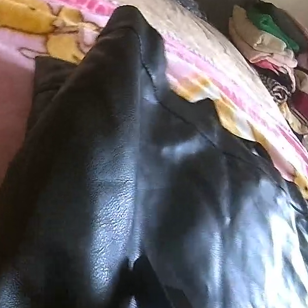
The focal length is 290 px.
Measured from the camera, the closer of the point at (80, 56) and the point at (194, 74) is the point at (80, 56).
Given the point at (266, 104) and the point at (280, 260), the farther one from the lens is the point at (266, 104).
Out of the point at (136, 81) and the point at (10, 214), the one further from the camera is the point at (136, 81).
The point at (266, 104) lies at a distance from the point at (40, 301) of about 40.0 inches.
